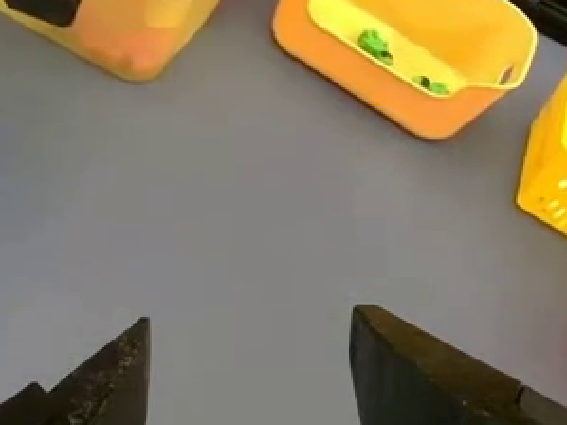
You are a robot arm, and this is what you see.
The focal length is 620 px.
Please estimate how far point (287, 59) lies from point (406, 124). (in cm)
Looks like 8.5 centimeters.
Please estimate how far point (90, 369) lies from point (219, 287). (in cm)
Looks like 20.9 centimeters.
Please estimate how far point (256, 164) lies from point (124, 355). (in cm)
Looks like 26.1 centimeters.
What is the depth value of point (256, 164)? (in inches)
I'd say 13.3 inches.
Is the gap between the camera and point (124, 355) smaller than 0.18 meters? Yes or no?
yes
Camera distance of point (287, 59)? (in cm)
Estimated at 40.0 centimeters.
